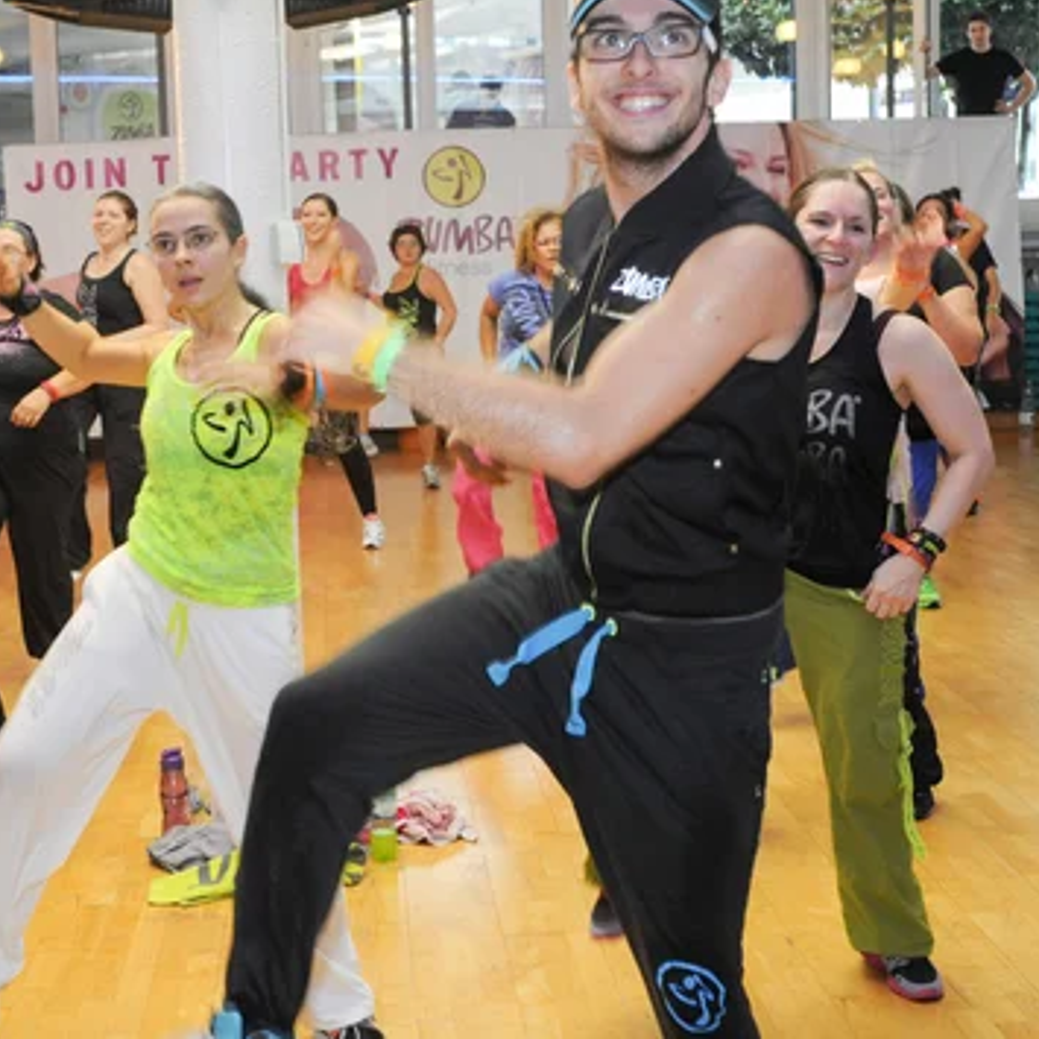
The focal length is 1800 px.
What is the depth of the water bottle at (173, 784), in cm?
497.3
